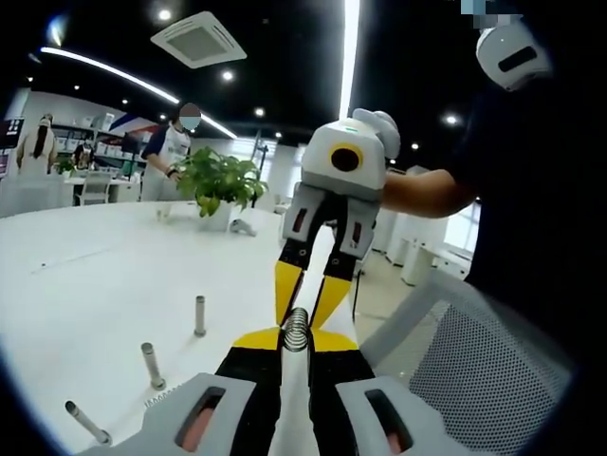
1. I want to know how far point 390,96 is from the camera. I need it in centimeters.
237.7cm
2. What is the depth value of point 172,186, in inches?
47.2in
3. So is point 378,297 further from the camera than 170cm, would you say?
yes
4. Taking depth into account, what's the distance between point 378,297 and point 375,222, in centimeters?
280.3cm
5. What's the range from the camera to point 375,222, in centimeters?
17.5cm
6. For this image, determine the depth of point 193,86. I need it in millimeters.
2800mm
